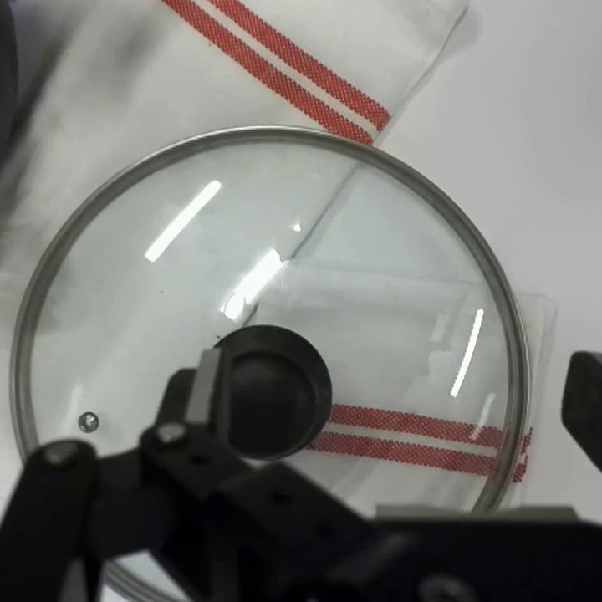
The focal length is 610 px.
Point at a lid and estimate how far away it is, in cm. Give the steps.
Position in the image: (268, 245)
Edges: (37, 269), (526, 354)
Span in pixels = sqrt((526 - 37)^2 + (354 - 269)^2) = 496 px
Physical span: about 24.4 cm
Depth = focal length * physical span / span in pixels = 610 * 24.4 / 496 = 30.0 cm
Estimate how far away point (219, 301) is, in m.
0.306
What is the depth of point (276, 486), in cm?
9.5
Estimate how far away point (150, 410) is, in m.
0.309
